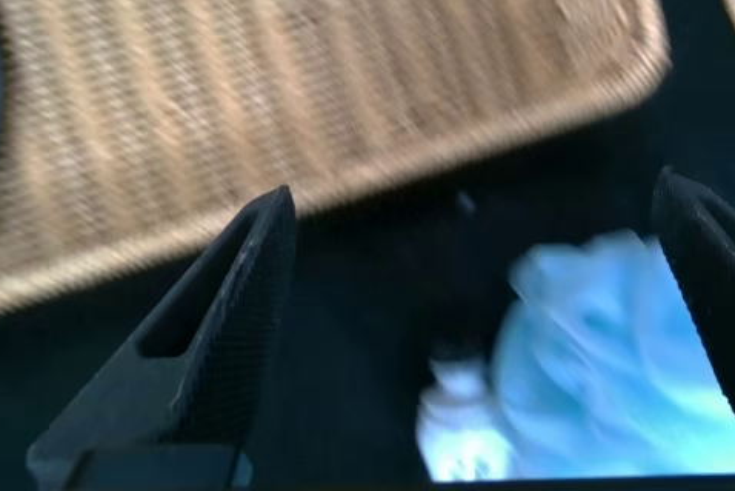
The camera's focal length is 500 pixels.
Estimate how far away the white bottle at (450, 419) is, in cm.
22.5
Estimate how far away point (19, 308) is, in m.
0.216
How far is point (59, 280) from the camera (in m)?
0.160
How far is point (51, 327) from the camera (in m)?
0.218
